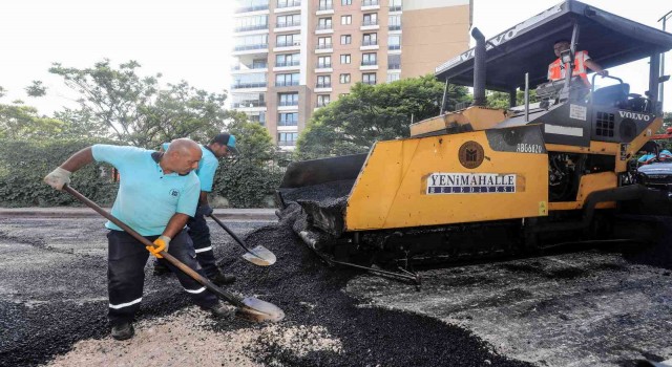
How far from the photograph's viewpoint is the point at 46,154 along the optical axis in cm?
1260

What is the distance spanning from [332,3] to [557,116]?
135 ft

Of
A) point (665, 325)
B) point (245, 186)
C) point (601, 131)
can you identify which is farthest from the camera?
point (245, 186)

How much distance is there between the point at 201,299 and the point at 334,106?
55.9 feet

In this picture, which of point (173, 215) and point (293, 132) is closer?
point (173, 215)

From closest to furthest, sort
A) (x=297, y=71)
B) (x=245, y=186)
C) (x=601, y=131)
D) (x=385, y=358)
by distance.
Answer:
(x=385, y=358) → (x=601, y=131) → (x=245, y=186) → (x=297, y=71)

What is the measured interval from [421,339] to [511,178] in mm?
1730

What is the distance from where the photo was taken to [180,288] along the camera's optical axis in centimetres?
317

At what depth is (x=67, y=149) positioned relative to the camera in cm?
1262

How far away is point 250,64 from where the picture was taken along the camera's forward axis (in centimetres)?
4522

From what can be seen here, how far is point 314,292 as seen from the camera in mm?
2980

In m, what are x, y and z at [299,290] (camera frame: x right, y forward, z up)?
(-0.31, 3.02, -0.91)

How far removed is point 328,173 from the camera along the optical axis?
446 cm

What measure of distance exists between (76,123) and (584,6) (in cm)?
2355

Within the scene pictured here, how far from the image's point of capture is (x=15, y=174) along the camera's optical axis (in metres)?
12.6

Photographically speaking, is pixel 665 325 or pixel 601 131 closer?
pixel 665 325

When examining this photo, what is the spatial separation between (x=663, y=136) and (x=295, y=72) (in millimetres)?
38612

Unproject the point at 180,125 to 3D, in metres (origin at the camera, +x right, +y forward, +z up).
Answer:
(-6.40, 14.67, 2.39)

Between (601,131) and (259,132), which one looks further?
(259,132)

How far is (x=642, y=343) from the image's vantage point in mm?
2189

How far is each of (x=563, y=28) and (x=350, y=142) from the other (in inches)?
571

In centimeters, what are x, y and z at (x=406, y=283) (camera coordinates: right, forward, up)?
(61, 305, -86)

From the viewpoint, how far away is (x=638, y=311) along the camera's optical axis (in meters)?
2.65
